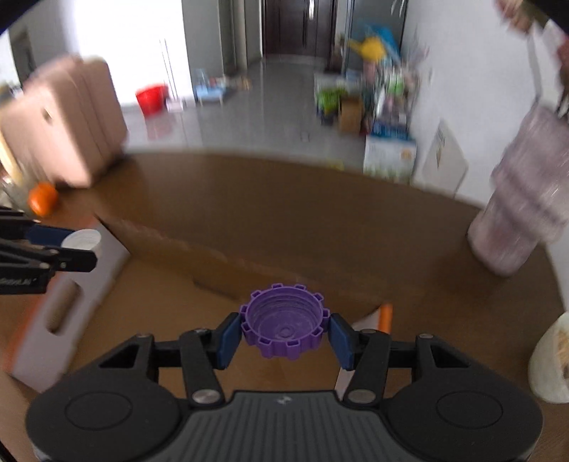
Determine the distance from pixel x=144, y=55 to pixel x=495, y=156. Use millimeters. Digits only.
2941
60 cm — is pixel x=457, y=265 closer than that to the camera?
Yep.
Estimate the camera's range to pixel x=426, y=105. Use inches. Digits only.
46.2
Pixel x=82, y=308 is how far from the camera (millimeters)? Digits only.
229
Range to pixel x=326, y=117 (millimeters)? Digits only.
2009
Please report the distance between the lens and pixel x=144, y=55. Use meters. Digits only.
1.784
